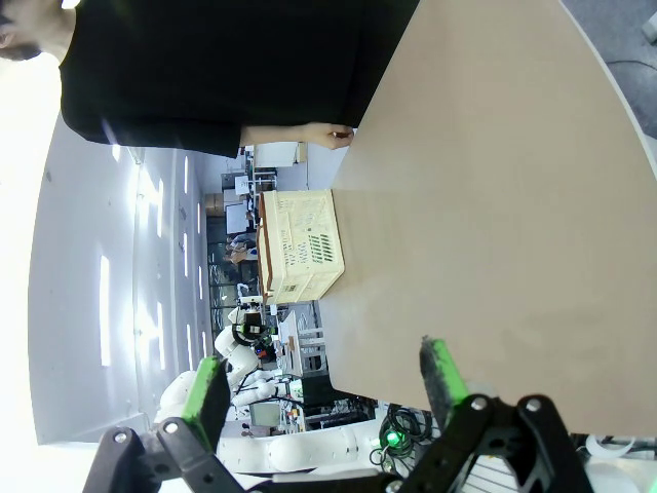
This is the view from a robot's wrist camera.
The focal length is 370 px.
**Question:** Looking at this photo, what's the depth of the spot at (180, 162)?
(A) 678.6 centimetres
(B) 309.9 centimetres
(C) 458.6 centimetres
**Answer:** (C)

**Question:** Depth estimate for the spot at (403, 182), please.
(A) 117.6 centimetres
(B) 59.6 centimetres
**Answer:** (B)

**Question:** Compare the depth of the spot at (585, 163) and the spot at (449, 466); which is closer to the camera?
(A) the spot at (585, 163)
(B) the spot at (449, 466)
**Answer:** (B)

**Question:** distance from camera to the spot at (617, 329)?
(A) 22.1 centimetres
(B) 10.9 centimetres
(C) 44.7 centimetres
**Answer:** (A)

